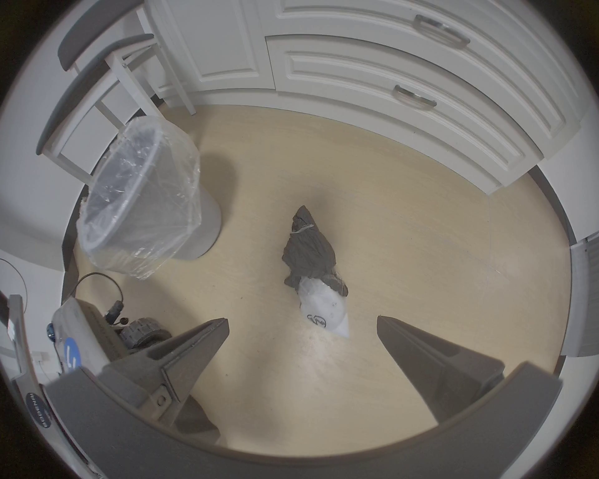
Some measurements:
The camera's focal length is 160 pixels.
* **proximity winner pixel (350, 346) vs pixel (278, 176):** pixel (350, 346)
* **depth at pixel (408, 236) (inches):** 13.1
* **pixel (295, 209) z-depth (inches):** 14.7
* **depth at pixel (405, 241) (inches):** 13.0
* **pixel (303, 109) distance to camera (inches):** 18.0
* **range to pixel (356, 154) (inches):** 16.0
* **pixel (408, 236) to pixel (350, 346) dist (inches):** 10.8
